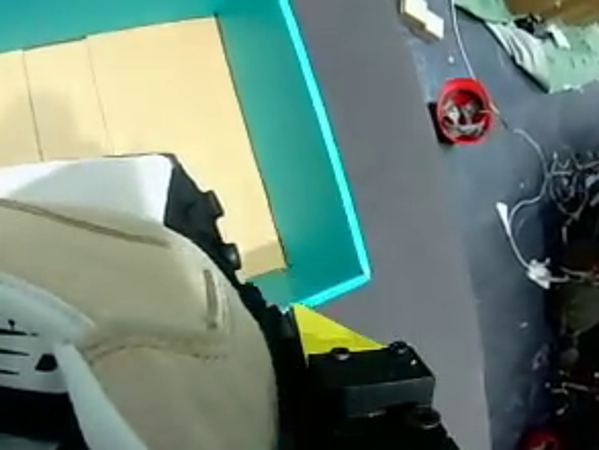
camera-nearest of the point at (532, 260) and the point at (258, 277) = point at (258, 277)
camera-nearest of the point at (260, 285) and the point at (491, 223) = point at (260, 285)
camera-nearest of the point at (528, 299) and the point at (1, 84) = point at (1, 84)
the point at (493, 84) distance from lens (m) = 1.88
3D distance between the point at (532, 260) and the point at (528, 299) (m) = 0.19
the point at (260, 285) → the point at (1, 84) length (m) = 0.31
